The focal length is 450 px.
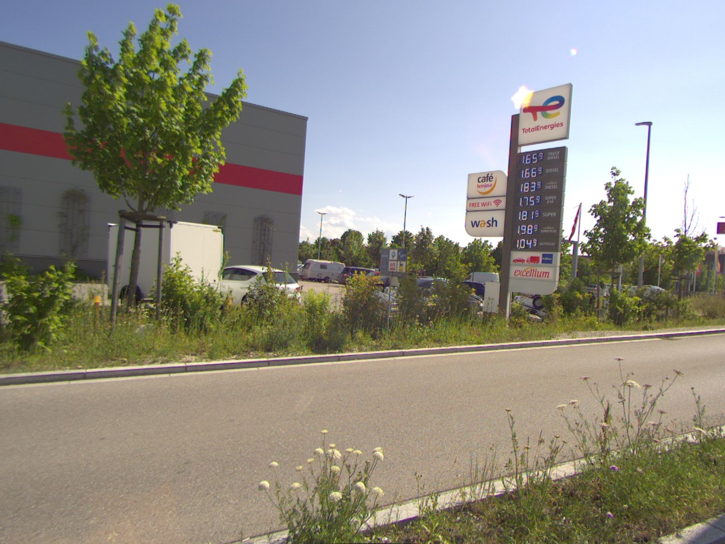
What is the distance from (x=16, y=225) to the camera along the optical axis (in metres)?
18.6

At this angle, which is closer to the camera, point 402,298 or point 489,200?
point 402,298

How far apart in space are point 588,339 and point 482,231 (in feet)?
15.5

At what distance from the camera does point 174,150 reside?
24.2 feet

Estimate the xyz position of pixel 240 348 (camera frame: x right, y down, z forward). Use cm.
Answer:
(-188, 113, 691)

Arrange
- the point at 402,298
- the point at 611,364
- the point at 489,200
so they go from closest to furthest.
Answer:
the point at 611,364
the point at 402,298
the point at 489,200

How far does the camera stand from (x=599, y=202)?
1668 cm

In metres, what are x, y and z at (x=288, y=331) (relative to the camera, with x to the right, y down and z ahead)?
(-1.20, 0.93, 7.33)

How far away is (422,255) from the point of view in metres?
35.3

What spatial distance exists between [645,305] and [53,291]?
17958mm

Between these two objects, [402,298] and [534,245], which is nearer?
[402,298]

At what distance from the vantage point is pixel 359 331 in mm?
8301

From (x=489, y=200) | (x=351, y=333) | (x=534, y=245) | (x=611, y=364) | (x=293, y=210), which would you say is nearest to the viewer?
(x=611, y=364)

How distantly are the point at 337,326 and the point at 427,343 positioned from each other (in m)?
1.70

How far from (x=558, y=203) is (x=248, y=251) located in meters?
16.0

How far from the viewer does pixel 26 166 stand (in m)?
18.7

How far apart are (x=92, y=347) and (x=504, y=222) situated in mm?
10285

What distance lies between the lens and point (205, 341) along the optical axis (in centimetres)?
685

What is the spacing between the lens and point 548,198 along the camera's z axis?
1170cm

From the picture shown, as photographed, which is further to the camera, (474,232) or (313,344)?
(474,232)

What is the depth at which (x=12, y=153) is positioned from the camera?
60.7 feet

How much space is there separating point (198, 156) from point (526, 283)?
8729 millimetres

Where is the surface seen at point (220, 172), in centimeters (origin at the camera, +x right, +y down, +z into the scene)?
(-702, -471, 2232)
